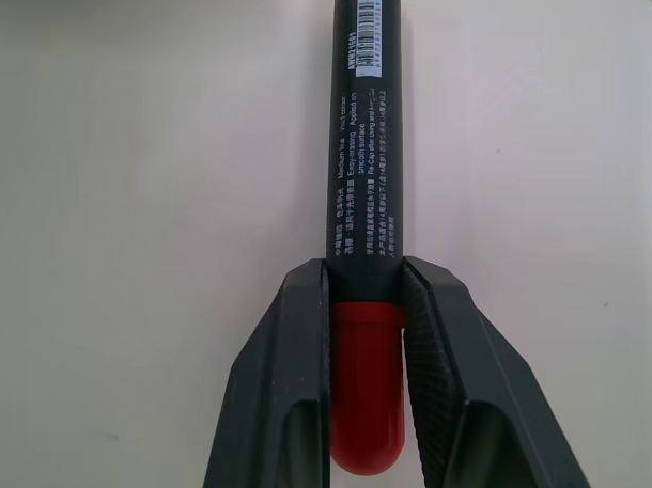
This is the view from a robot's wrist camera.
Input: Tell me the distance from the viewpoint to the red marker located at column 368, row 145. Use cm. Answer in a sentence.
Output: The camera depth at the red marker located at column 368, row 145 is 9.3 cm.
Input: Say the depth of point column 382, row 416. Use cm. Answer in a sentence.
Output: Point column 382, row 416 appears at a camera distance of 8.5 cm.
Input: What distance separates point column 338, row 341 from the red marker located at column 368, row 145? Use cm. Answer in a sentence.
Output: Measured in 3D, the distance from point column 338, row 341 to the red marker located at column 368, row 145 is 4.2 cm.
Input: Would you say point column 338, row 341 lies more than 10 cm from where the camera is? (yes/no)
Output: No
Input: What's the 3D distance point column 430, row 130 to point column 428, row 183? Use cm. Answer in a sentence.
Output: Point column 428, row 183 lies at a distance from point column 430, row 130 of about 1.6 cm.
